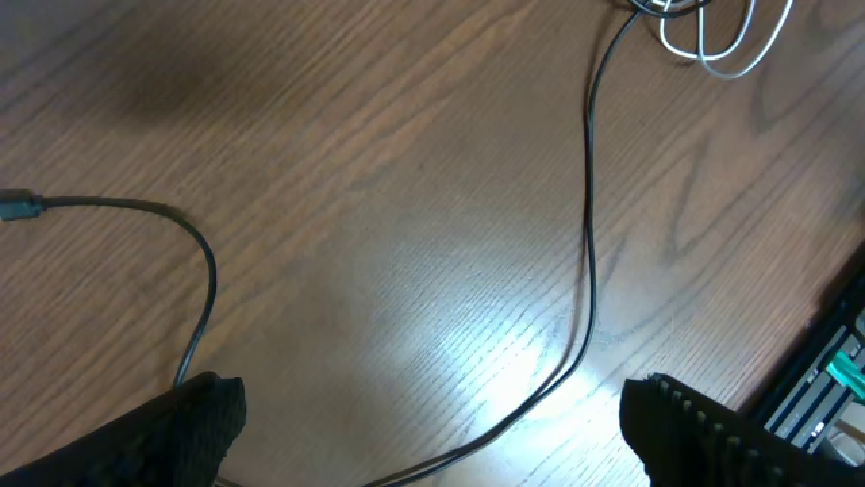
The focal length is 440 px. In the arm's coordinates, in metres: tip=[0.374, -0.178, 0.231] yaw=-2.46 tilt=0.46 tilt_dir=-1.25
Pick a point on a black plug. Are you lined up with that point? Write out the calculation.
Black plug: at (19, 202)
Spot straight below the gripper: (378, 279)
Offset right in the picture: about -0.230 m
Offset up in the picture: about 0.051 m
Picture right, in the arm's axes = (cos(yaw), sin(yaw)) = (cos(-2.46), sin(-2.46)) = (-0.777, -0.630)
Picture up, in the arm's axes = (-sin(yaw), cos(yaw)) = (0.630, -0.777)
Move = offset right * picture right + offset up * picture up = -0.230 * (-0.777, -0.630) + 0.051 * (0.630, -0.777) = (0.211, 0.105) m
New position = tip + move = (0.374, -0.178) + (0.211, 0.105) = (0.585, -0.073) m
Distance to move = sqrt(0.211^2 + 0.105^2) = 0.236 m
Lined up (within 0.02 m)? 0.236 >= 0.02, so no
